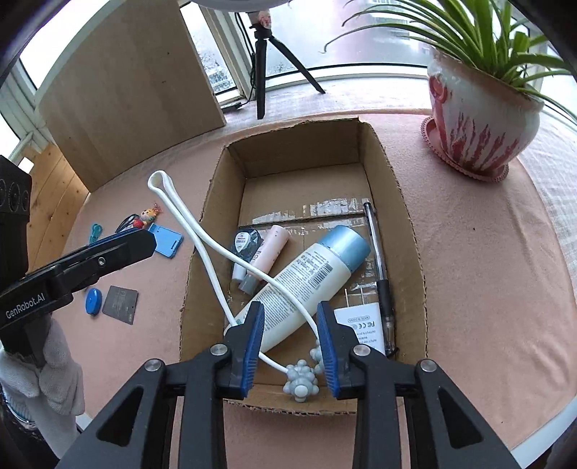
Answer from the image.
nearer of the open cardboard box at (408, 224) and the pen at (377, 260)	the open cardboard box
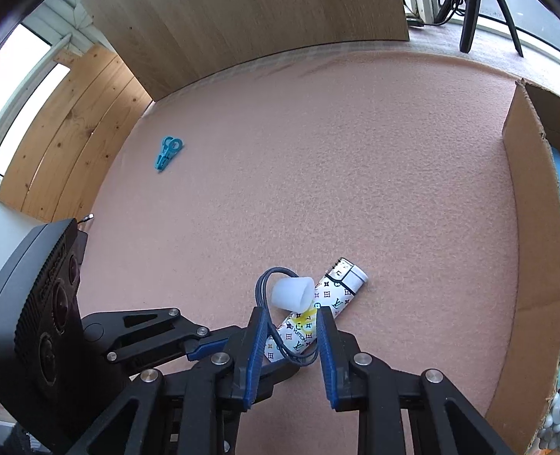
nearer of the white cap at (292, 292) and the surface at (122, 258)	the white cap at (292, 292)
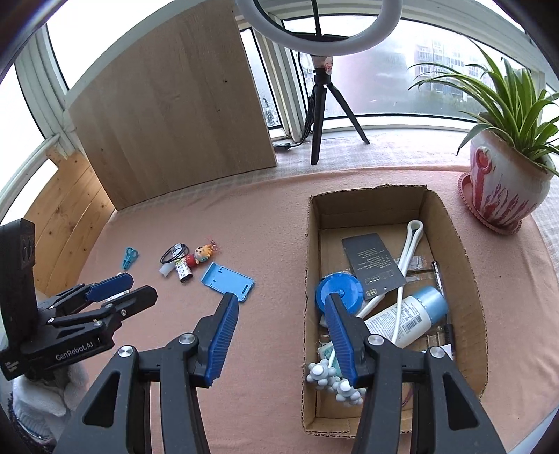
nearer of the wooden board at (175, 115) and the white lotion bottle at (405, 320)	the white lotion bottle
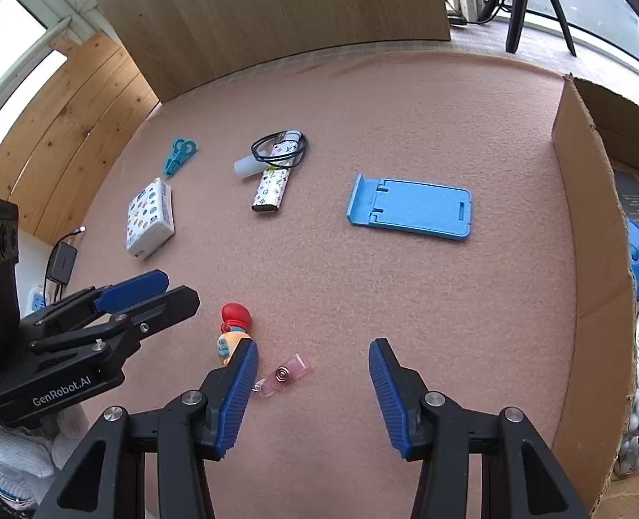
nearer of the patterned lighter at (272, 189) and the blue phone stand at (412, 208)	the blue phone stand
